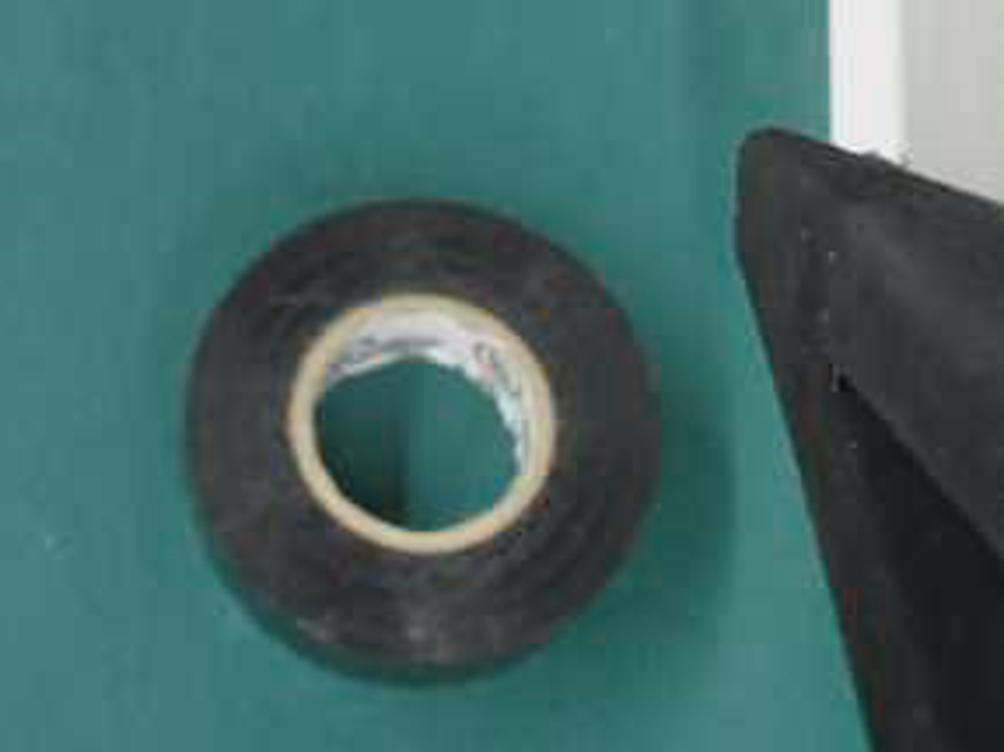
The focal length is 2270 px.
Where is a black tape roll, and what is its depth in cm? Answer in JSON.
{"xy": [400, 278], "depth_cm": 32.0}
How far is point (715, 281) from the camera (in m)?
0.34
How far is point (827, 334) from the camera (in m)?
0.13
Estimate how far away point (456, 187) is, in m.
0.34
